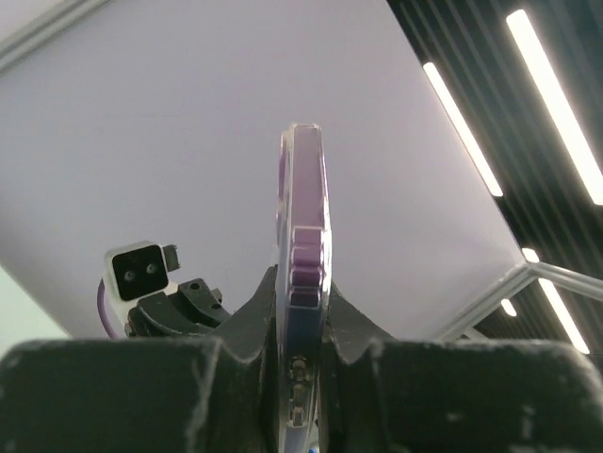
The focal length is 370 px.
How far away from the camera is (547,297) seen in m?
3.260

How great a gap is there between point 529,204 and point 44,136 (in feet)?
9.702

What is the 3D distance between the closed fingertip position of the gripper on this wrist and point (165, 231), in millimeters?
702

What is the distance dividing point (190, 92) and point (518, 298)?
4073 millimetres

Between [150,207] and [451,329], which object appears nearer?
[150,207]

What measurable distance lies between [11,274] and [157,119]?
0.427 metres

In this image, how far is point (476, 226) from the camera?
92.2cm

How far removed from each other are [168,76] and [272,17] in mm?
252

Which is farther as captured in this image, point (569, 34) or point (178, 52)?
point (569, 34)

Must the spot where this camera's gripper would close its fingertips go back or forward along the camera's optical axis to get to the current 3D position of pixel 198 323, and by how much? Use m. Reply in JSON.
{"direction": "forward", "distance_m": 0.127}

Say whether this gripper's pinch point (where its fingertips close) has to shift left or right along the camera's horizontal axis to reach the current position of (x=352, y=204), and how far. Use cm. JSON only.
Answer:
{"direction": "right", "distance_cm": 11.3}

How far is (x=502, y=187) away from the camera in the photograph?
2891 millimetres

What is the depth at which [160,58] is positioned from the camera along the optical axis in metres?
0.739

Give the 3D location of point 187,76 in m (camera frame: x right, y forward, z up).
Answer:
(-0.241, 0.753, 0.314)

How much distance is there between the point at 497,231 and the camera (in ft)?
3.072

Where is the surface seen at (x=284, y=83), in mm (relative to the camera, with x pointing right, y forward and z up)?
(-45, 791, 314)

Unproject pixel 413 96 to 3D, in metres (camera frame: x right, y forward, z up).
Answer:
(0.251, 0.848, 0.307)

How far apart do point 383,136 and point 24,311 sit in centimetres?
79.7

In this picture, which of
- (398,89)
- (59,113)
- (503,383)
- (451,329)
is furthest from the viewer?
(451,329)

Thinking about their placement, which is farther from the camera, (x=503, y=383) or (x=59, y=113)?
(x=59, y=113)

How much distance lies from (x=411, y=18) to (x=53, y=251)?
2824mm

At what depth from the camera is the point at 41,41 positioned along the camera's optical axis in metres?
0.689

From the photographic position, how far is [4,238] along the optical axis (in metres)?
0.727

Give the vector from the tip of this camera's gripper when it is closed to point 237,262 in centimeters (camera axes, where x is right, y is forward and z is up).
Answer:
(-14.8, 67.4, -5.7)

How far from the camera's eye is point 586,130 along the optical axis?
190.9 centimetres

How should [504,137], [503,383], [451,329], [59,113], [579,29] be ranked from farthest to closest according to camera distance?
[504,137] > [579,29] > [451,329] > [59,113] > [503,383]

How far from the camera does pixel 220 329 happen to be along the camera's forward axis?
0.086 metres
